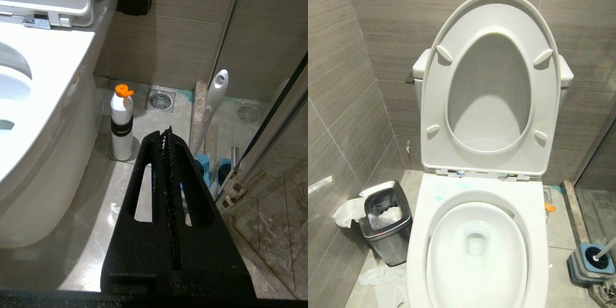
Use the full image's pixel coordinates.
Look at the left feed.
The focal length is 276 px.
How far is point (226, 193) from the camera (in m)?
0.483
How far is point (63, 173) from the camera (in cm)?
64.8
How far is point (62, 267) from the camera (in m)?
0.662
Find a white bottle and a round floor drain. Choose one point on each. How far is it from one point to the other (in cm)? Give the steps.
White bottle: pixel (121, 123), depth ≈ 67.8 cm
Round floor drain: pixel (162, 99), depth ≈ 94.4 cm
Gap in the image plane ≈ 16.7 cm
Depth gap = 94.4 − 67.8 = 26.6 cm
Distance = √(gap in the image plane² + depth gap²) = √(16.7² + 26.6²) = 31.4 cm
